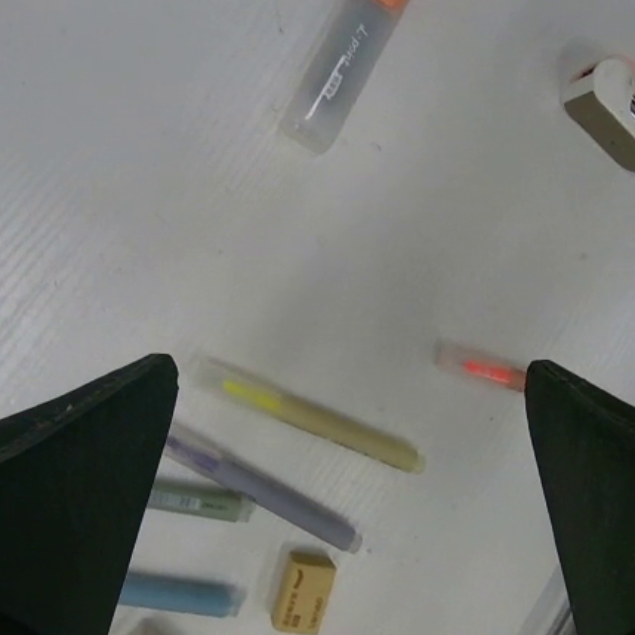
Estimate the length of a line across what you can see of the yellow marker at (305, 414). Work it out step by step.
Physical span ~ 12.0 cm
Endpoints: (198, 368), (422, 465)
Span in the image = sqrt((422 - 198)**2 + (465 - 368)**2) = 244 px
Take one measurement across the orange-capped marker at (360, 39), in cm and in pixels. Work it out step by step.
Physical span ~ 2.7 cm
Endpoints: (331, 24), (382, 51)
Span in the image = sqrt((382 - 331)**2 + (51 - 24)**2) = 58 px
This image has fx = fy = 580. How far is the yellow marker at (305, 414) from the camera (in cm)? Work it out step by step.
Depth = focal length * physical span / span in the image = 580 * 12.0 / 244 = 28.5 cm
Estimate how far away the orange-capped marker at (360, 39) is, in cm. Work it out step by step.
Depth = focal length * physical span / span in the image = 580 * 2.7 / 58 = 27.0 cm
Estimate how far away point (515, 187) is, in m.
0.302
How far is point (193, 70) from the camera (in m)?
0.249
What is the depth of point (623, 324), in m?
0.330
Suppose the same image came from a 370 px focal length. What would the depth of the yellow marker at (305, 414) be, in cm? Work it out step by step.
Depth = focal length * physical span / span in the image = 370 * 12.0 / 244 = 18.2 cm
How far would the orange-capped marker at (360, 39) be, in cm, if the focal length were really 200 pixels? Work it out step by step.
Depth = focal length * physical span / span in the image = 200 * 2.7 / 58 = 9.3 cm
